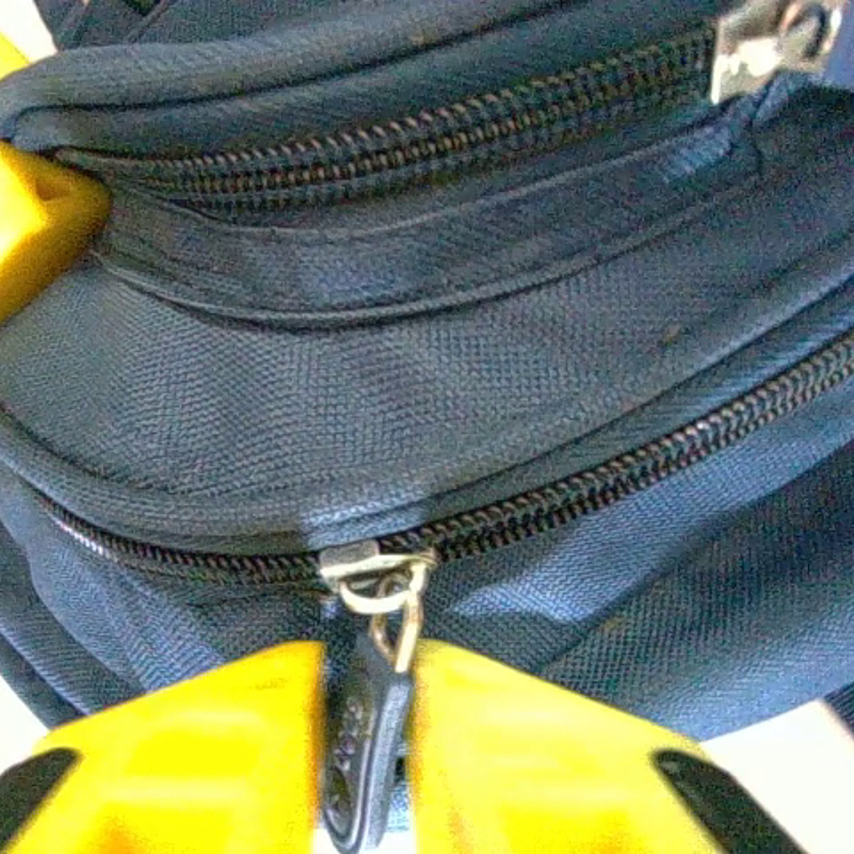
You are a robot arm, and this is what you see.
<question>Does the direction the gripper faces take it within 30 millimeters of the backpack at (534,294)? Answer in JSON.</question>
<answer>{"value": false}</answer>
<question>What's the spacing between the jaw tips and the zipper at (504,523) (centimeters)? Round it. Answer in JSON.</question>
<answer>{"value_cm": 3}</answer>
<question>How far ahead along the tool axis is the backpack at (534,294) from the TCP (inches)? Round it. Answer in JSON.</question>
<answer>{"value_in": 1}</answer>
